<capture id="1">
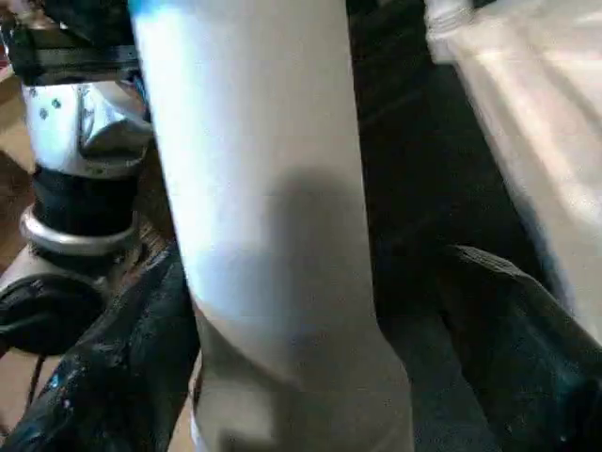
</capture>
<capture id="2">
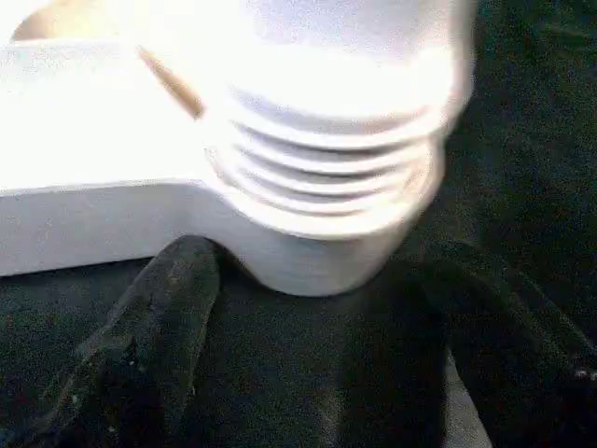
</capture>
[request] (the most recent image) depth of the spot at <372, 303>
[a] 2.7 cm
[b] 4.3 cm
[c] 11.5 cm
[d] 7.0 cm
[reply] [c] 11.5 cm
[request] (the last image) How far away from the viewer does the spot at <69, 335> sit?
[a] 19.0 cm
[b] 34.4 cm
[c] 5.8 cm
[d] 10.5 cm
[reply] [d] 10.5 cm
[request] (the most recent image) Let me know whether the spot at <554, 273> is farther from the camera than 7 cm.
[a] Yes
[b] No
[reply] [a] Yes
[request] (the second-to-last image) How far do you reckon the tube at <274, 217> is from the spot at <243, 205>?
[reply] 0.6 cm
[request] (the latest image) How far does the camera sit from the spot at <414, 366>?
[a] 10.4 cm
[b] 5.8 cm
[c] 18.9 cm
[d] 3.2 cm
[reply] [a] 10.4 cm
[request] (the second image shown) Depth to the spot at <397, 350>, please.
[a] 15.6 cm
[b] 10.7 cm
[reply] [b] 10.7 cm
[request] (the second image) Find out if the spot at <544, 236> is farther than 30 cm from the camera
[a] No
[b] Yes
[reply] [a] No
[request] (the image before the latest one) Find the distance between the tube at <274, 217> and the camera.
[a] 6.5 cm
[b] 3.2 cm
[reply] [a] 6.5 cm
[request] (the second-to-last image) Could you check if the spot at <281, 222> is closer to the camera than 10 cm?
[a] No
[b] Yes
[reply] [b] Yes
